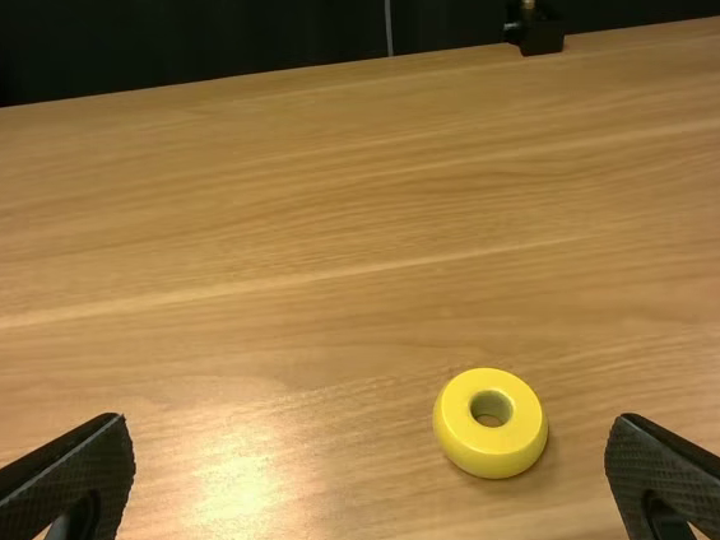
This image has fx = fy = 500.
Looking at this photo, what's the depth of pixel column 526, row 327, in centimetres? About 26.8 cm.
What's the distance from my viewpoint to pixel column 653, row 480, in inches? Somewhere near 2.7 in.
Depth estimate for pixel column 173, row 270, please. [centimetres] Approximately 32.6 cm.
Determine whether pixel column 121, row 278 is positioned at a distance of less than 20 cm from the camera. nope
